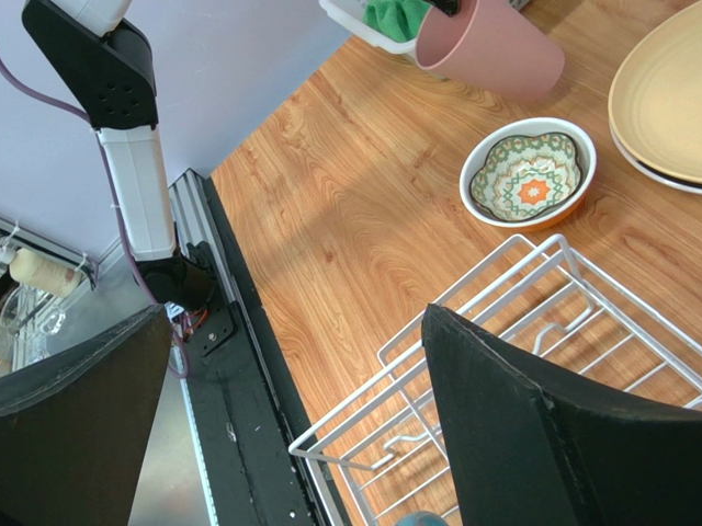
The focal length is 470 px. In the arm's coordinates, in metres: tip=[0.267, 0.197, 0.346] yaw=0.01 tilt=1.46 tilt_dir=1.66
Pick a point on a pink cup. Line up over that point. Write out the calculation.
Pink cup: at (483, 48)
Where the gripper would land: (525, 459)
Error right in the image ≈ 0.070 m (measured parallel to the ground, though from here the point appears left of the landing spot)
Error up in the image ≈ 0.328 m
Image right, in the arm's axes = (cos(yaw), sin(yaw)) = (cos(0.01), sin(0.01)) = (1.000, 0.010)
Image up, in the arm's axes = (-sin(yaw), cos(yaw)) = (-0.010, 1.000)
Move = error right * image right + error up * image up = 0.070 * (1.000, 0.010) + 0.328 * (-0.010, 1.000) = (0.067, 0.329) m
New position = tip + move = (0.267, 0.197) + (0.067, 0.329) = (0.334, 0.526) m
Length of the move = sqrt(0.067^2 + 0.329^2) = 0.336 m
Lined up before the move (within 0.02 m)? 0.336 >= 0.02, so no
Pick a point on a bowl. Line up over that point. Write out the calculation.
Bowl: at (528, 170)
Where the gripper would land: (525, 459)
Error right in the image ≈ 0.071 m
Error up in the image ≈ 0.260 m
Image right, in the arm's axes = (cos(yaw), sin(yaw)) = (cos(0.01), sin(0.01)) = (1.000, 0.010)
Image up, in the arm's axes = (-sin(yaw), cos(yaw)) = (-0.010, 1.000)
Move = error right * image right + error up * image up = 0.071 * (1.000, 0.010) + 0.260 * (-0.010, 1.000) = (0.068, 0.261) m
New position = tip + move = (0.267, 0.197) + (0.068, 0.261) = (0.335, 0.458) m
Length of the move = sqrt(0.068^2 + 0.261^2) = 0.270 m
Lined up before the move (within 0.02 m)? 0.270 >= 0.02, so no
